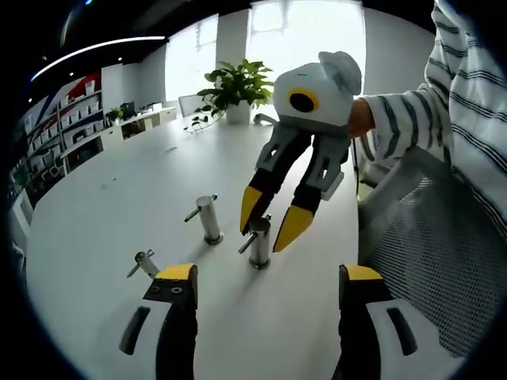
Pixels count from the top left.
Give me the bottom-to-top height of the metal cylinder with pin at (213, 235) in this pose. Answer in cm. 6.4 cm
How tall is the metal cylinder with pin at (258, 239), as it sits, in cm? 6.6 cm
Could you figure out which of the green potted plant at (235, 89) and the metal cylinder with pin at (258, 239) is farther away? the green potted plant
